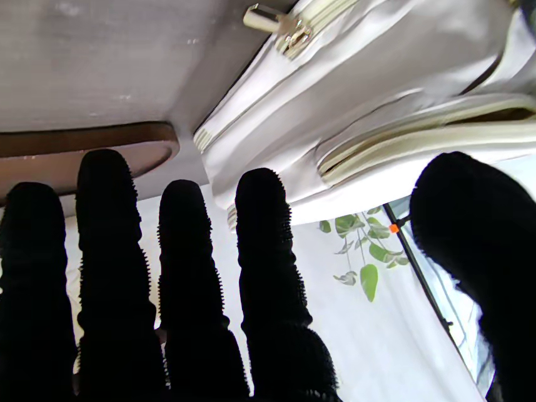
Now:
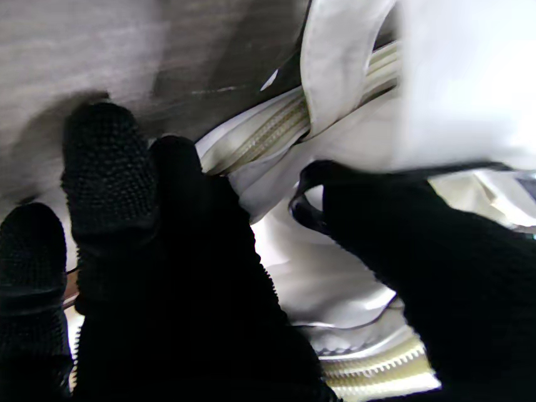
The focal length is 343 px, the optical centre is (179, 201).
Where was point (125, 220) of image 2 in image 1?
moved
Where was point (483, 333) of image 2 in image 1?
on the gripper
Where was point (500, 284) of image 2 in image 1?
on the gripper
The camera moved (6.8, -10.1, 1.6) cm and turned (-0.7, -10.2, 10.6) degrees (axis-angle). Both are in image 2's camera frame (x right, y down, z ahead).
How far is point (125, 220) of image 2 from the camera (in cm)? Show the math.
Same point in image 1: it moved, so can't triangulate
Depth by eye ≈ 6.3 cm
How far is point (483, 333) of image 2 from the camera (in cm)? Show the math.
Same point in image 1: it moves with the camera, so can't triangulate
Depth by eye ≈ 5.1 cm
